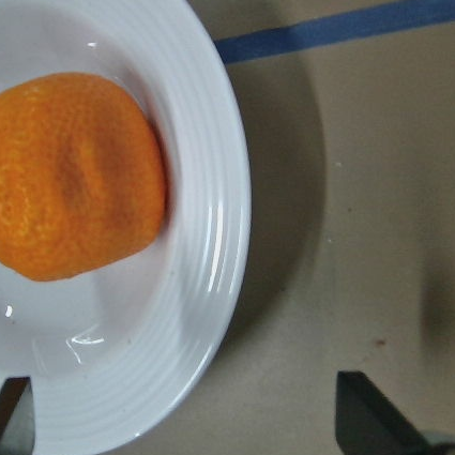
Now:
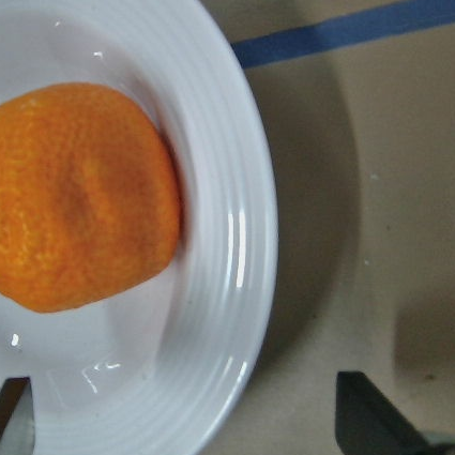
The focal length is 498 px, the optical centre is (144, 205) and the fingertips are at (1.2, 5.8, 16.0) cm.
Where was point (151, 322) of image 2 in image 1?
[136, 293]
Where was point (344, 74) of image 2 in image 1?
[314, 71]
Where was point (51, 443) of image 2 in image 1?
[43, 404]
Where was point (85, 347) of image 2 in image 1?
[75, 316]
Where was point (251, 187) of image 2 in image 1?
[228, 172]
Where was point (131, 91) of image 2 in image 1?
[122, 81]
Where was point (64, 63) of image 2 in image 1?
[62, 54]
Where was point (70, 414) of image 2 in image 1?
[61, 377]
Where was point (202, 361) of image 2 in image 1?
[180, 329]
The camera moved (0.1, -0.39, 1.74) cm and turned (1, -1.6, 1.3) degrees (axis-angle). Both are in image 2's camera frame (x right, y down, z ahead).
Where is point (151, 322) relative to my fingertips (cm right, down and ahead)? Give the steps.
Match in image 1: (136, 293)
Lens distortion: small
With the camera's turn undone = (136, 293) rotated by (-1, 1.6, -1.3) degrees = (152, 302)
Shift in y = 302 - 322 = -20 px
Pixels from centre = 302 - 205 = 97 px
Depth = (focal length * move down - pixels from centre * move ahead) / shift = (498 * (-0.39) - 97 * 1.74) / (-20) = (-194.22 - 168.78) / (-20) = -363 / (-20) = 18.1 cm
Right of the camera = (x - centre x) * depth / focal length = (151 - 144) * 18.1 / 498 = 0.3 cm
Down from the camera = (y - centre y) * depth / focal length = (322 - 205) * 18.1 / 498 = 4.3 cm
Offset = (right, down, depth) - fingertips = (0.3, 4.3, 18.1) - (1.2, 5.8, 16.0) = (-0.9, -1.5, 2.1) cm
Would the fingertips close on that exact spot? no
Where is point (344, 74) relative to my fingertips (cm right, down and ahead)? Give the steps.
Match in image 1: (314, 71)
Lens distortion: small
With the camera's turn undone = (314, 71) rotated by (-1, 1.6, -1.3) degrees = (326, 75)
Shift in x = 326 - 344 = -18 px
Pixels from centre = 326 - 144 = 182 px
Depth = (focal length * move right - pixels from centre * move ahead) / shift = (498 * 0.1 - 182 * 1.74) / (-18) = (49.8 - 316.68) / (-18) = -266.88 / (-18) = 14.8 cm
Right of the camera = (x - centre x) * depth / focal length = (344 - 144) * 14.8 / 498 = 5.9 cm
Down from the camera = (y - centre y) * depth / focal length = (74 - 205) * 14.8 / 498 = -3.9 cm
Offset = (right, down, depth) - fingertips = (5.9, -3.9, 14.8) - (1.2, 5.8, 16.0) = (4.7, -9.7, -1.2) cm
Would the fingertips close on that exact spot? no
